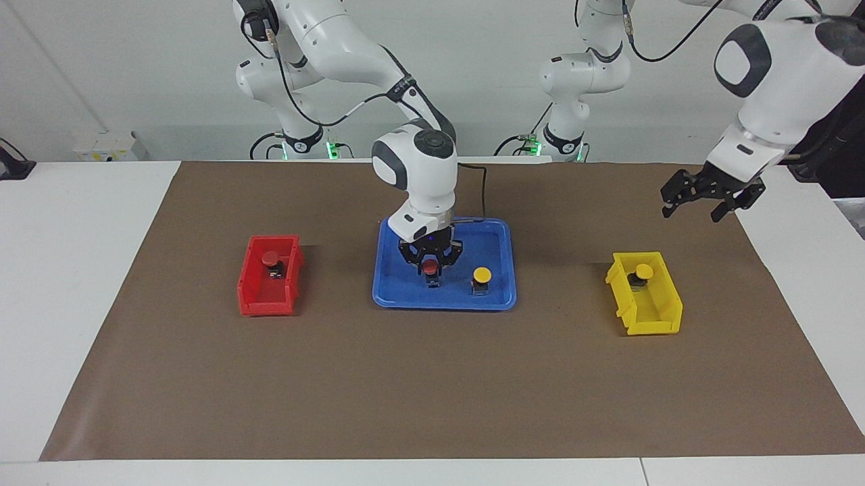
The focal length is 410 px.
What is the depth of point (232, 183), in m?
1.176
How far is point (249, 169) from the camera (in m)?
1.210
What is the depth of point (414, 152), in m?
0.696
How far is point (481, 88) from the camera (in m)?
1.768
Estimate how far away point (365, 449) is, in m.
0.788
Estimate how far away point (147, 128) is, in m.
1.851
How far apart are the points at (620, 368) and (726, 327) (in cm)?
28.8
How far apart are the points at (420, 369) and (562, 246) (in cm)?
48.6
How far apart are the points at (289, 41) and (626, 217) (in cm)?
96.7
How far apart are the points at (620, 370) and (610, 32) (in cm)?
79.6
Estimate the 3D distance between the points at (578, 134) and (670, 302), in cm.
59.5
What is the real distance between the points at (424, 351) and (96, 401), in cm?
66.2
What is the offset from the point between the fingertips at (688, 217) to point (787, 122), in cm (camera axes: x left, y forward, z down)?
0.4, -22.0, -11.3
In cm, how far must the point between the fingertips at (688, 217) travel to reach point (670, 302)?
24.8
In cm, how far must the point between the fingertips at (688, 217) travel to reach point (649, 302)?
27.7
